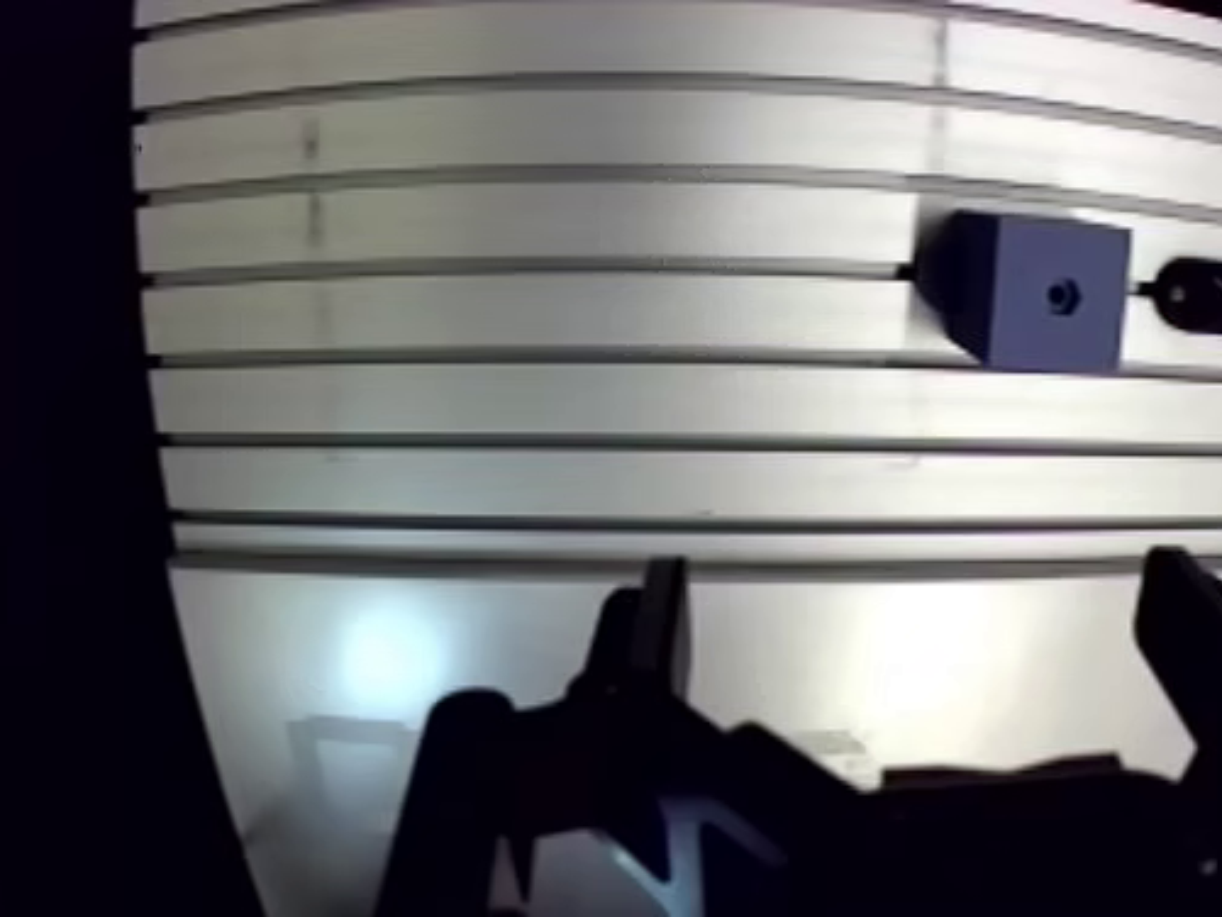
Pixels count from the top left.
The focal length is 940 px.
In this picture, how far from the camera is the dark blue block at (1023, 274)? 43.9 cm
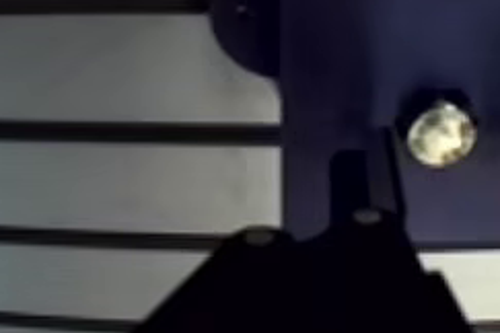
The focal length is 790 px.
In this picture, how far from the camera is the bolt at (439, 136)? 17.9 cm
